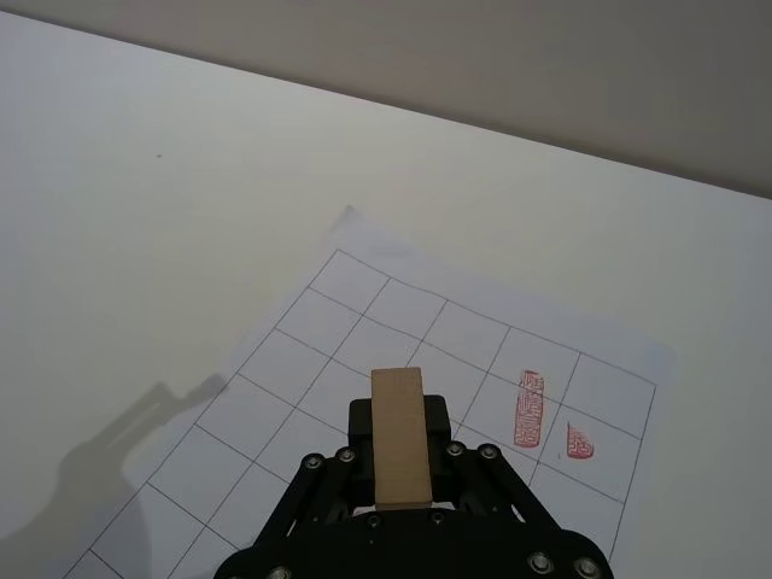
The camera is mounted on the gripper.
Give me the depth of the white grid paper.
0.220 meters
